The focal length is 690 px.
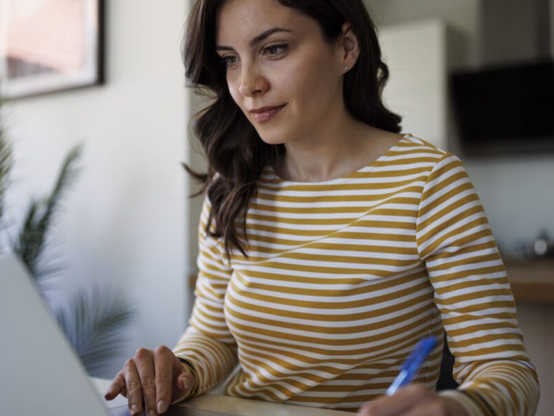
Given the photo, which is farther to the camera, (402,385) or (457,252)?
(457,252)

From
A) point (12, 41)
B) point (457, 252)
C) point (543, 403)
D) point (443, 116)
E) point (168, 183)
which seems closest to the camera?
point (457, 252)

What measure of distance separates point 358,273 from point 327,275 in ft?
0.16

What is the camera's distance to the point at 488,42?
4.22 meters

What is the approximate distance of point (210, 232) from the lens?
3.93 ft

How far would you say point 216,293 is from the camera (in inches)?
47.7

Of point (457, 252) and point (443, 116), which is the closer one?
point (457, 252)

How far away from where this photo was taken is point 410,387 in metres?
0.64

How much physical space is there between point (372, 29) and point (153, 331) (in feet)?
5.45

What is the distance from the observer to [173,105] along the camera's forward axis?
2.44m

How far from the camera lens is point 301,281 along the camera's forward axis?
106 centimetres

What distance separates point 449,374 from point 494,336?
1.01 ft

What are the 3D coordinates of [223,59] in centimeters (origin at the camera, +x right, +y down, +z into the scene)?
(-9, -25, 117)

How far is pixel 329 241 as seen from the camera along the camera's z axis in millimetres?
1061

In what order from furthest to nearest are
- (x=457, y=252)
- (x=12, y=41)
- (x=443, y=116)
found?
(x=443, y=116) > (x=12, y=41) > (x=457, y=252)

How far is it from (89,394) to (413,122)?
3.56m

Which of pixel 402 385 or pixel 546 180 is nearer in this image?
pixel 402 385

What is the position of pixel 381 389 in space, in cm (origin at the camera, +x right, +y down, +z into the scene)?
(17, 29, 109)

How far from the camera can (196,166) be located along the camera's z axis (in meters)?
2.44

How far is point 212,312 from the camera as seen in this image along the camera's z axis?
1211mm

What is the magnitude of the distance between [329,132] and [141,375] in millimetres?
487

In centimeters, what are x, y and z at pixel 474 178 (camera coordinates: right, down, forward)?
(124, -19, 431)

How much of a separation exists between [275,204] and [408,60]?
3.14 m
